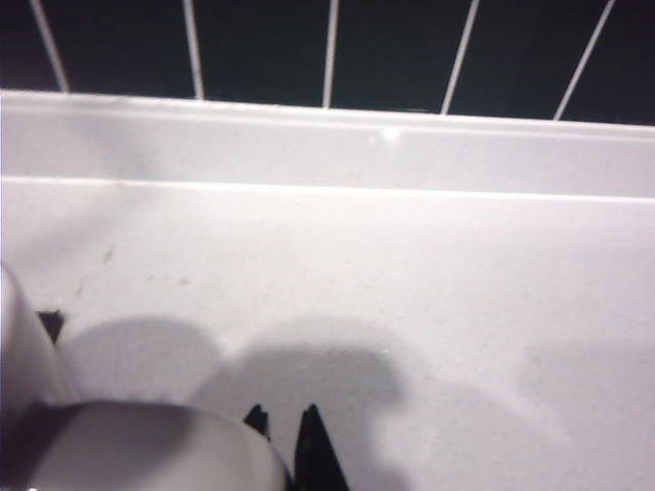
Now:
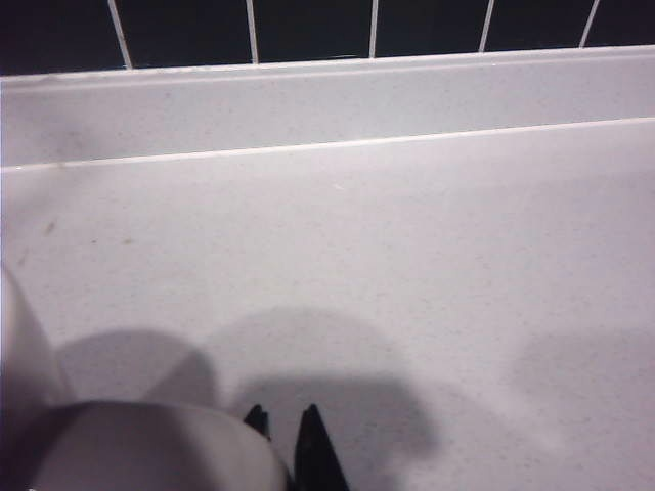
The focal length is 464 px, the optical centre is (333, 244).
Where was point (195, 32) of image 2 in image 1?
[272, 73]
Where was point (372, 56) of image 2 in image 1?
[444, 113]
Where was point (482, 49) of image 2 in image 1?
[557, 118]
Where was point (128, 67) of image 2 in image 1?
[199, 98]
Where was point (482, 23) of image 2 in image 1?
[563, 92]
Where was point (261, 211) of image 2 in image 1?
[314, 263]
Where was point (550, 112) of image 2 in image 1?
[614, 185]
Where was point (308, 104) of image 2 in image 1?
[372, 153]
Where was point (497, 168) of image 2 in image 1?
[554, 242]
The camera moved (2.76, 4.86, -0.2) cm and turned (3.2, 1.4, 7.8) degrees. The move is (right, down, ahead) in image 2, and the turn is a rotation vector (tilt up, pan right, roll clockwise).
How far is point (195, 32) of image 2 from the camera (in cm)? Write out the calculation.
Same point in image 1: (272, 73)
Lens distortion: small
With the camera's turn undone = (272, 73) rotated by (-3.2, -1.4, -7.8) degrees = (241, 112)
Shift in y = 112 - 32 = 80 px
Pixels from centre = 112 - 244 = -132 px
Depth = (focal length · move down - pixels from centre · move ahead) / shift = (464 · 4.86 - (-132) · (-0.2)) / 80 = (2255.04 - 26.4) / 80 = 2228.64 / 80 = 27.9 cm
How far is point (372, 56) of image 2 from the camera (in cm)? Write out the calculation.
Same point in image 1: (444, 113)
Lens distortion: small
With the camera's turn undone = (444, 113) rotated by (-3.2, -1.4, -7.8) degrees = (414, 128)
Shift in y = 128 - 56 = 72 px
Pixels from centre = 128 - 244 = -116 px
Depth = (focal length · move down - pixels from centre · move ahead) / shift = (464 · 4.86 - (-116) · (-0.2)) / 72 = (2255.04 - 23.2) / 72 = 2231.84 / 72 = 31.0 cm
